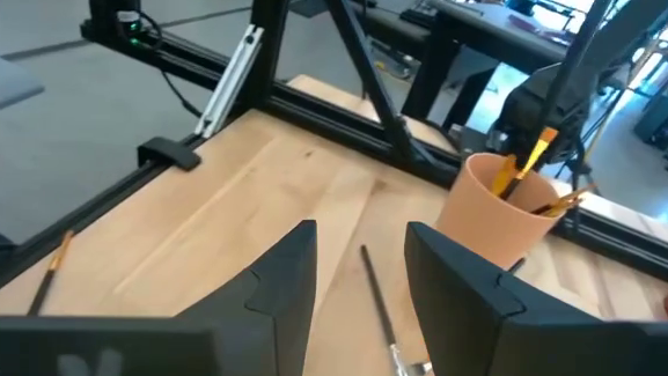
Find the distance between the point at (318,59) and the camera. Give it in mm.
3088 millimeters
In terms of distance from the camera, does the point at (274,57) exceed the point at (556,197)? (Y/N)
Y
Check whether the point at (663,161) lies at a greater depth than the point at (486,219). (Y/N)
Y
